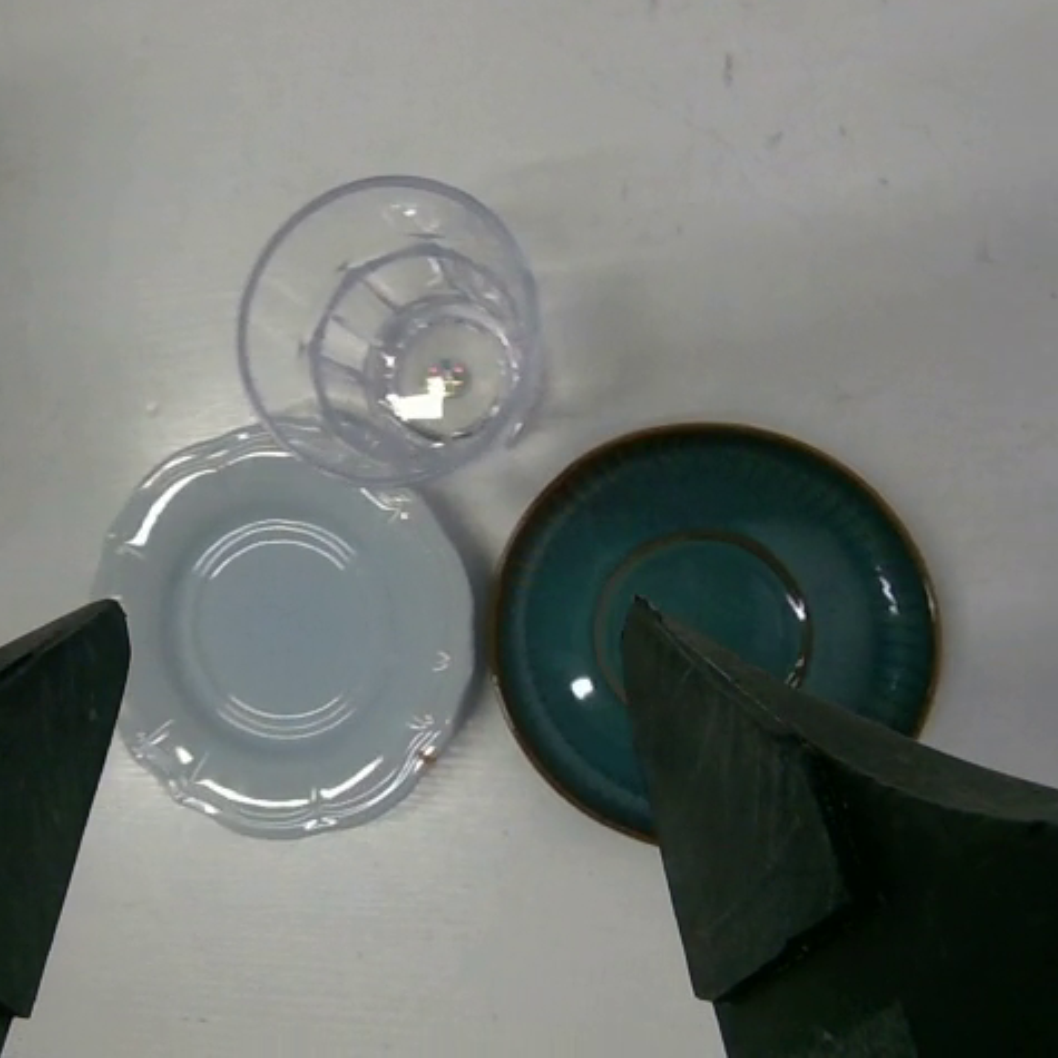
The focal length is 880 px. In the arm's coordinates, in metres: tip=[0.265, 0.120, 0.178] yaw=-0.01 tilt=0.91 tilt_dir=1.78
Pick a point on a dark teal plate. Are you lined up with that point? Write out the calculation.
Dark teal plate: at (747, 533)
Going straight down, the gripper lands at: (514, 577)
Offset right in the picture ≈ 0.076 m
Offset up in the picture ≈ 0.015 m
Picture right, in the arm's axes = (cos(yaw), sin(yaw)) = (cos(-0.01), sin(-0.01)) = (1.000, -0.010)
Picture up, in the arm's axes = (-sin(yaw), cos(yaw)) = (0.010, 1.000)
Move = offset right × picture right + offset up × picture up = 0.076 × (1.000, -0.010) + 0.015 × (0.010, 1.000) = (0.076, 0.014) m
Goal = tip + move = (0.265, 0.120) + (0.076, 0.014) = (0.341, 0.134) m
Distance to move = √(0.076² + 0.014²) = 0.077 m
Lined up (within 0.02 m)? 0.077 ≥ 0.02, so no
